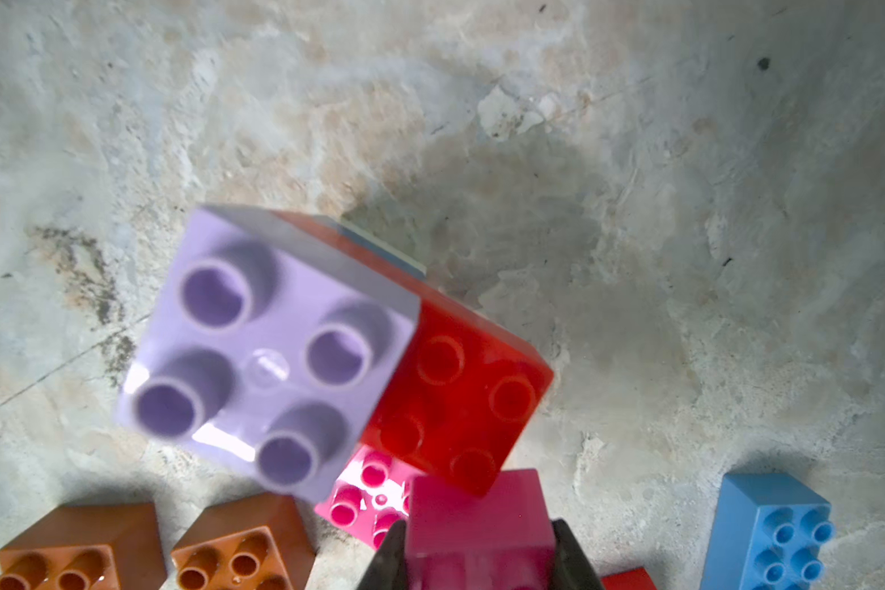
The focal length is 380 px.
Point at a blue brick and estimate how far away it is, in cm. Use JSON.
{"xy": [771, 526], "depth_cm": 14.1}
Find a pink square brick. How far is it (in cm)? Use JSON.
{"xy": [480, 543], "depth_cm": 7.9}
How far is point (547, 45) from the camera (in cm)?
11.7
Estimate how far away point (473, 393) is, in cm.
7.4
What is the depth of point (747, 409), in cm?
15.3
